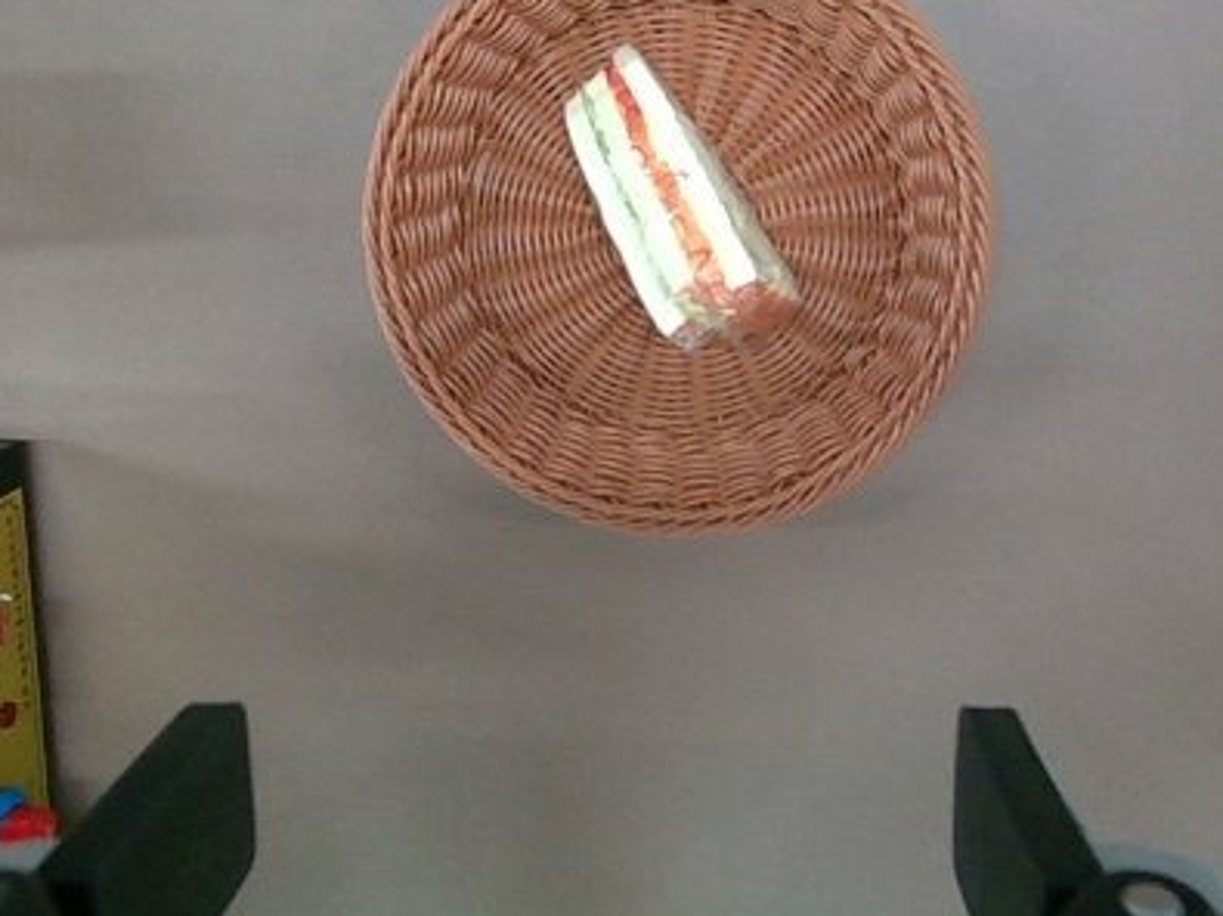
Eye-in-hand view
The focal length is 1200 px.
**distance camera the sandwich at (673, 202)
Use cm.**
The depth is 50.7 centimetres.

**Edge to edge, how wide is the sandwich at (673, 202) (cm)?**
About 5.6 centimetres across.

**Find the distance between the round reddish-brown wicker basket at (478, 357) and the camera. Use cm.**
Depth: 60.5 centimetres.

